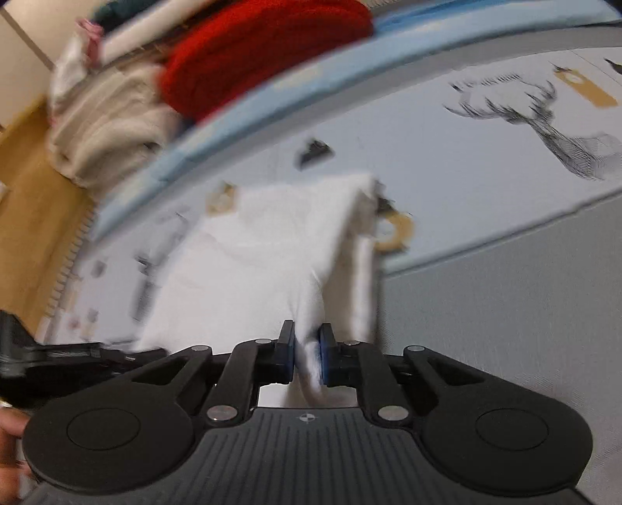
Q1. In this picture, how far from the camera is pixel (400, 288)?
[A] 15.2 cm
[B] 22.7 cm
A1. B

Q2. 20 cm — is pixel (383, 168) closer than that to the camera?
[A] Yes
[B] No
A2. B

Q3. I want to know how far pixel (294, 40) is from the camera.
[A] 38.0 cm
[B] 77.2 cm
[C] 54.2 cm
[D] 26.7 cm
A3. C

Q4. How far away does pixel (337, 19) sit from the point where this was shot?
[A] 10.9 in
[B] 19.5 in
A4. B

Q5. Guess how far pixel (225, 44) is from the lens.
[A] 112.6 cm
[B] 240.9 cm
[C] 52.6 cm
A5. C

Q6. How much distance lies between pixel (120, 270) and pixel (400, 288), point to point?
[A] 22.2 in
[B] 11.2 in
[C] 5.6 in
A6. A

